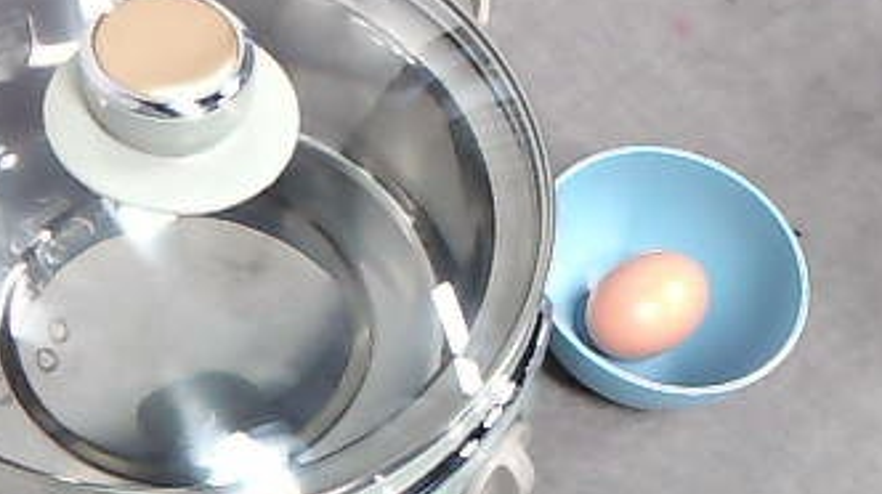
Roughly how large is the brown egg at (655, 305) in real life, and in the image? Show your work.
Physical size ≈ 5.2 cm
Edge pixels: (588, 305), (707, 305)
Size in the image = 707 - 588 = 119 px
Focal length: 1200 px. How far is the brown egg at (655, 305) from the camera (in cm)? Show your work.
Depth = focal length * physical size / size in the image = 1200 * 5.2 / 119 = 52.4 cm
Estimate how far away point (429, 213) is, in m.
0.47
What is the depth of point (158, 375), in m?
0.45
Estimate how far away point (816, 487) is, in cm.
52.4
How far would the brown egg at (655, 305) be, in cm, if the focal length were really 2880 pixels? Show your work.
Depth = focal length * physical size / size in the image = 2880 * 5.2 / 119 = 125.8 cm
